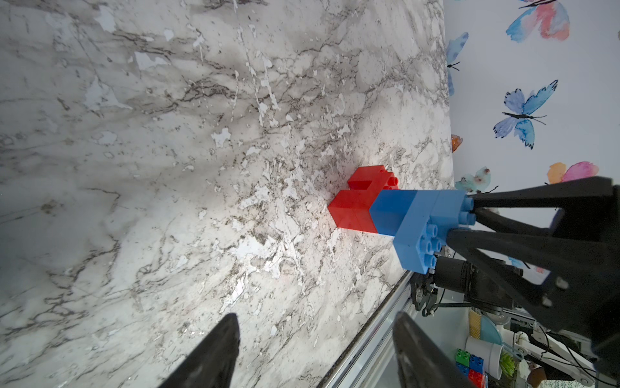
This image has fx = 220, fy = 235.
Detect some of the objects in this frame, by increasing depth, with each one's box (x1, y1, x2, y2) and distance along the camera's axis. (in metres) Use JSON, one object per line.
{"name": "green blue toy block", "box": [469, 354, 484, 374], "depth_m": 0.631}
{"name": "green blue toy block", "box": [455, 349, 470, 368], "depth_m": 0.651}
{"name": "white cylindrical container", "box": [465, 336, 503, 380], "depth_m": 0.660}

